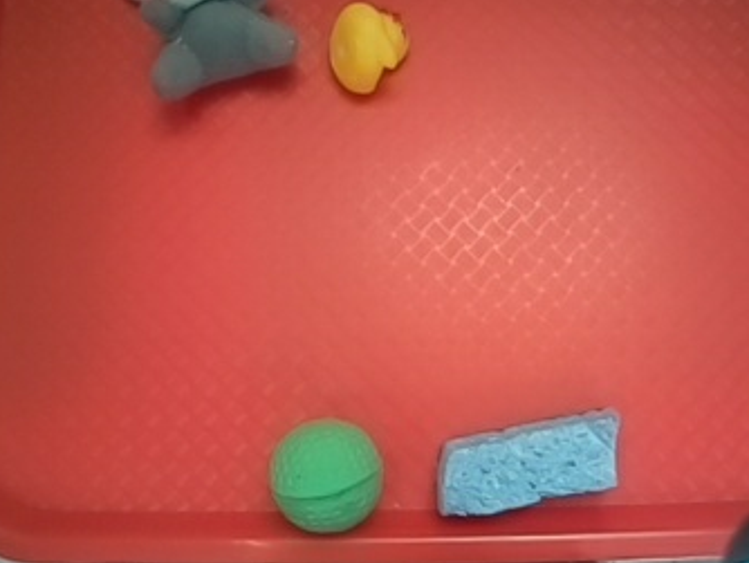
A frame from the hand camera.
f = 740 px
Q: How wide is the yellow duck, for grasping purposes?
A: It measures about 3.4 centimetres.
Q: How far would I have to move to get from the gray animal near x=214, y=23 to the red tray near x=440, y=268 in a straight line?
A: Roughly 12.7 centimetres.
